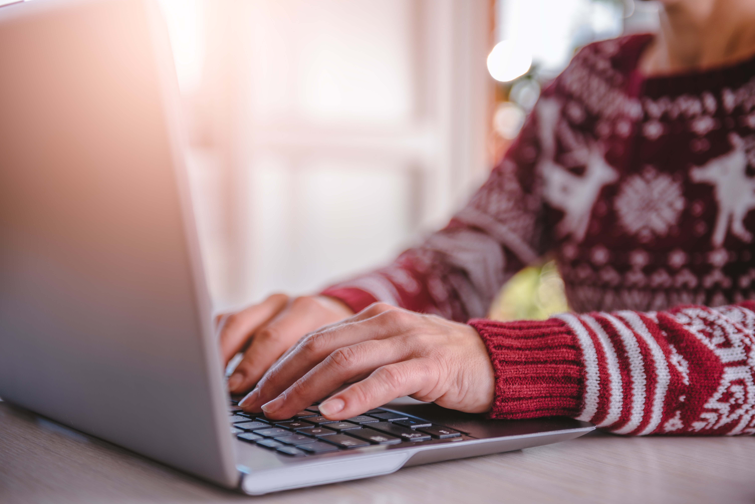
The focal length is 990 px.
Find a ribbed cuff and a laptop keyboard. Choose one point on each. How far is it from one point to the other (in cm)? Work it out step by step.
Ribbed cuff: at (533, 368), depth ≈ 64.5 cm
Laptop keyboard: at (331, 431), depth ≈ 58.7 cm
Difference in the image plane ≈ 13.2 cm
Depth difference = 64.5 − 58.7 = 5.8 cm
Straight-line distance = √(difference in the image plane² + depth difference²) = √(13.2² + 5.8²) = 14.4 cm
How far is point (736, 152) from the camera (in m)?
0.940
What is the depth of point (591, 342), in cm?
65.4
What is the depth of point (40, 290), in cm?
57.3
